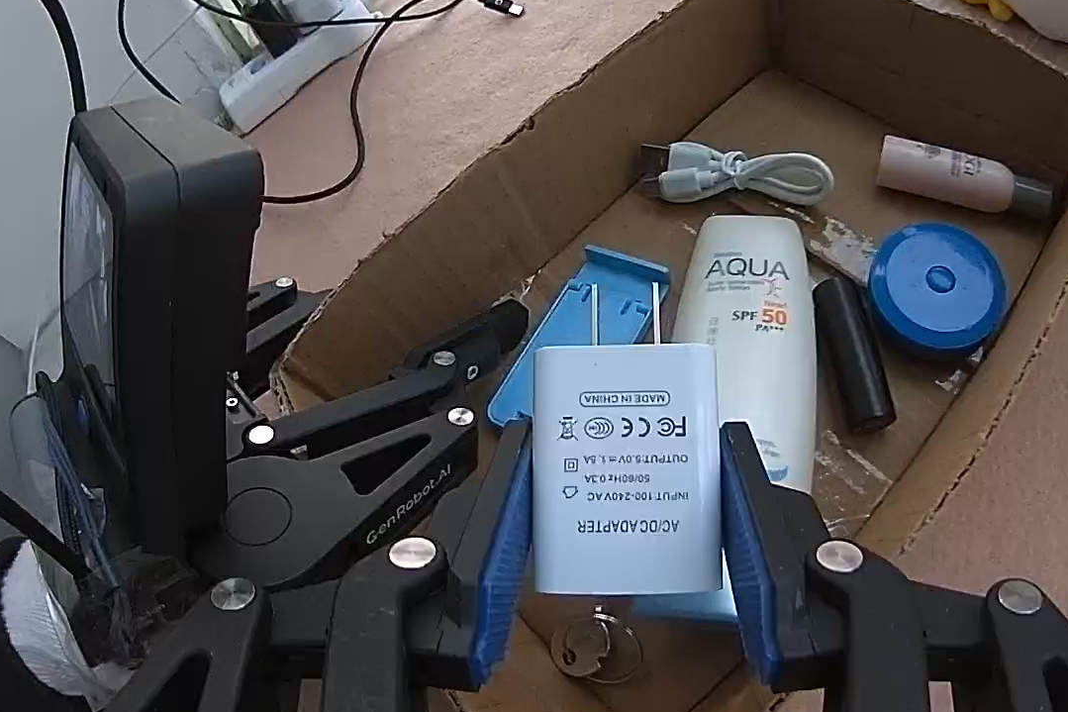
The cardboard box and the white charger: which is further from the camera? Return JSON.
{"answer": "cardboard box"}

Teleop here, how wide is the white charger so I can set the jaws in mm? Return JSON.
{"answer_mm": 34}

In this picture, how far from the camera is the black cylinder at <844, 333> in mm? Return JSON.
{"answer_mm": 188}

